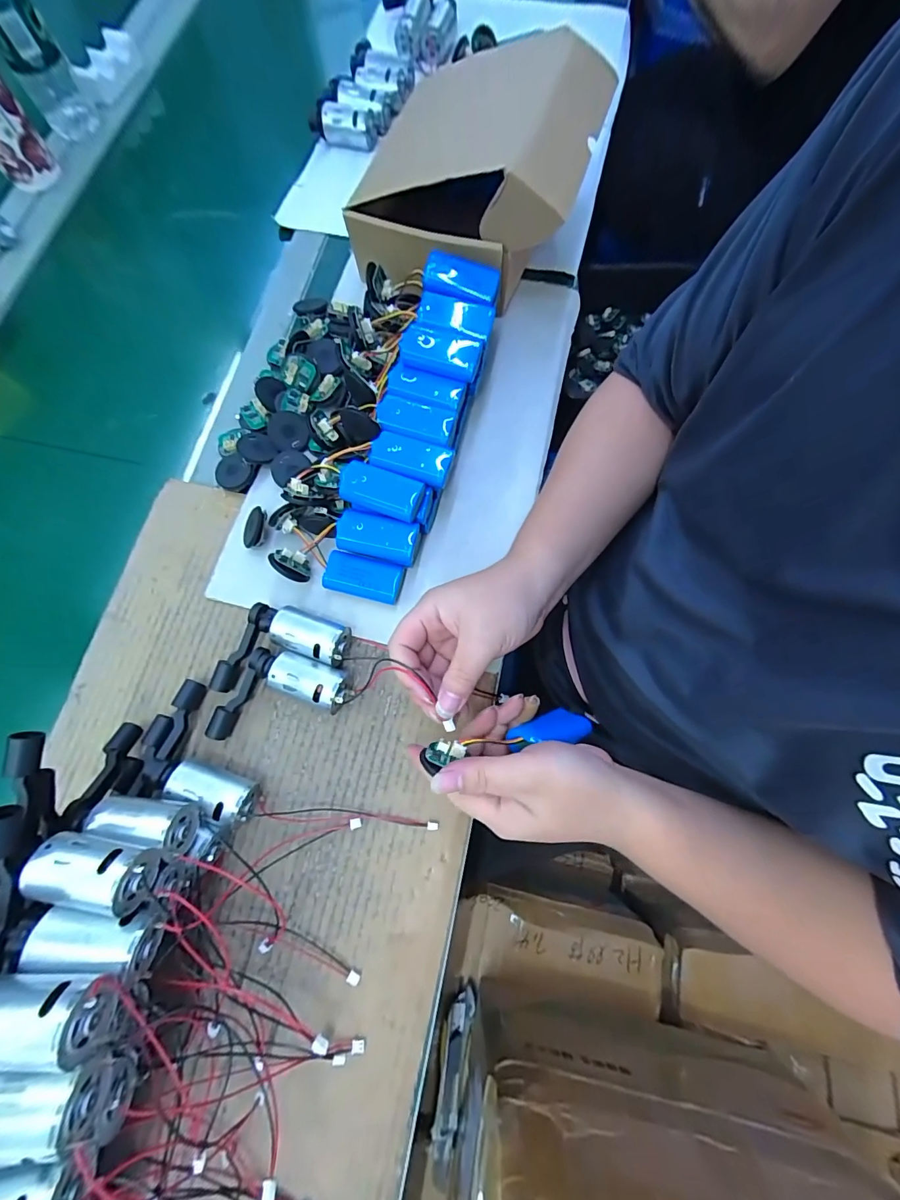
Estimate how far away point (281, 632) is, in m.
0.34
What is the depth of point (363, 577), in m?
0.37
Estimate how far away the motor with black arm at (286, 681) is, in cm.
35.1
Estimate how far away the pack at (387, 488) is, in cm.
36.3
